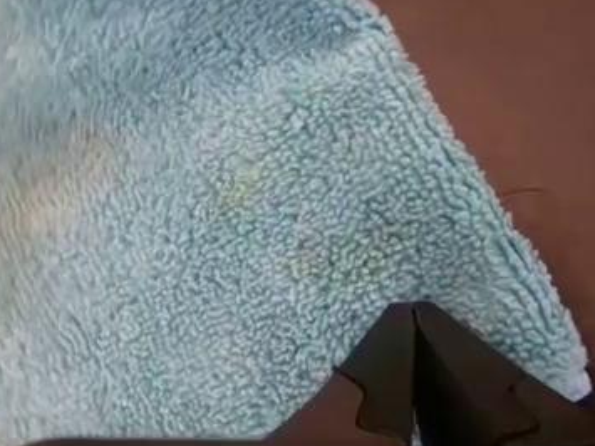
Q1. Please report the distance between the lens and the surface at [532, 421]. (in centimeters)
A1. approx. 5.8cm

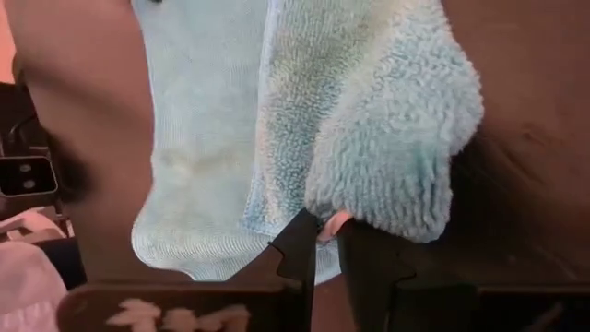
Q2. Please report the distance between the lens and the surface at [360, 312]. (in centimeters)
A2. approx. 8.0cm

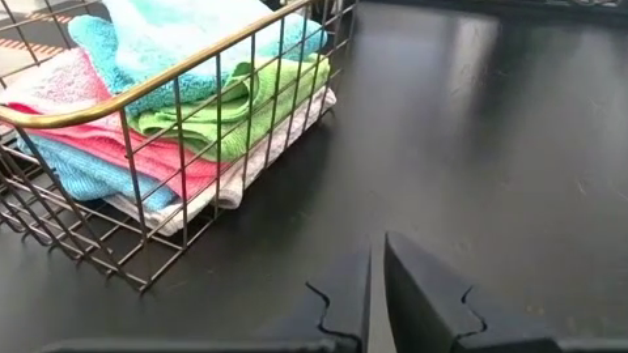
Q3. Please report the distance between the lens and the surface at [196, 250]. (in centimeters)
A3. approx. 26.0cm

